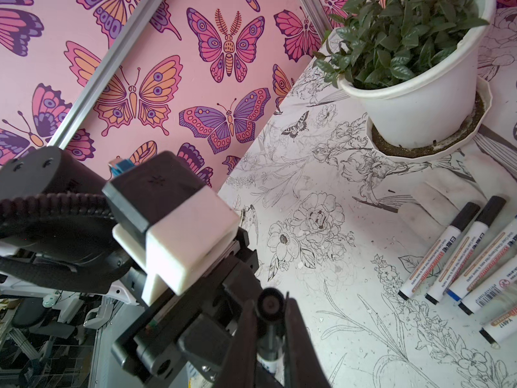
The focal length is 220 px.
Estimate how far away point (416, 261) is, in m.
0.290
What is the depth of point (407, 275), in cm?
29.0
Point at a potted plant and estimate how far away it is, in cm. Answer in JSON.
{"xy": [402, 63], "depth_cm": 25.0}
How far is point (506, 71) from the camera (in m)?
0.313
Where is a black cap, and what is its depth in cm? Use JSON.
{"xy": [488, 214], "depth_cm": 25.0}
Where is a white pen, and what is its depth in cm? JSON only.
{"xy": [449, 236], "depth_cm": 26.4}
